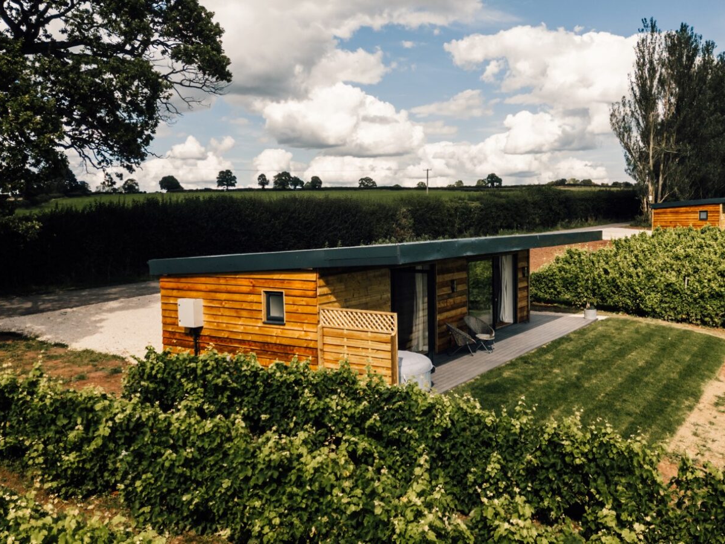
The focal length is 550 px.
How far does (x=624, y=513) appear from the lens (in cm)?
533

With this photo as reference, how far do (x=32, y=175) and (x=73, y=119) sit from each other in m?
3.60

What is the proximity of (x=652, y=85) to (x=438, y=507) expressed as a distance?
45.5 m

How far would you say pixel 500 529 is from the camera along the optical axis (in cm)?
445

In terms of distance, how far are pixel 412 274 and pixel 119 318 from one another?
10041 millimetres

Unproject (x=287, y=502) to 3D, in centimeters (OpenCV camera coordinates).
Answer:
(-73, 227, 545)

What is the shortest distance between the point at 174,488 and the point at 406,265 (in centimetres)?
745

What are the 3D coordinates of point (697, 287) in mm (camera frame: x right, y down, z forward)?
(10063, 465, 15795)

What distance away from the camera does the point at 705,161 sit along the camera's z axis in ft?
137

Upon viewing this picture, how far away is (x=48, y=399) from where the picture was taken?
7.71 m

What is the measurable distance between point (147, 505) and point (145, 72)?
16.5m

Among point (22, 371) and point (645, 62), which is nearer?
point (22, 371)

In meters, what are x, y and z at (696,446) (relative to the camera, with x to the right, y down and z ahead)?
(5.19, 2.71, 8.16)

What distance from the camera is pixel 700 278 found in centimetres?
1592

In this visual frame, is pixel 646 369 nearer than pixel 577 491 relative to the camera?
No

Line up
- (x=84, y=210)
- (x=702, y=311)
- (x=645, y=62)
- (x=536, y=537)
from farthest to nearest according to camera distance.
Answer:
(x=645, y=62) → (x=84, y=210) → (x=702, y=311) → (x=536, y=537)

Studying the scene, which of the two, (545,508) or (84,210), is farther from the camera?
(84,210)

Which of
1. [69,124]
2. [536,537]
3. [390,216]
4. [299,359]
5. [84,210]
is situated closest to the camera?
[536,537]

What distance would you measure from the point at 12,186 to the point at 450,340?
12.6 metres

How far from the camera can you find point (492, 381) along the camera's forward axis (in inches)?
420

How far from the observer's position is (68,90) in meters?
17.7

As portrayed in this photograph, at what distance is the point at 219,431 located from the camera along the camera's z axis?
6.33 metres

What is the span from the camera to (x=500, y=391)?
10.1 meters
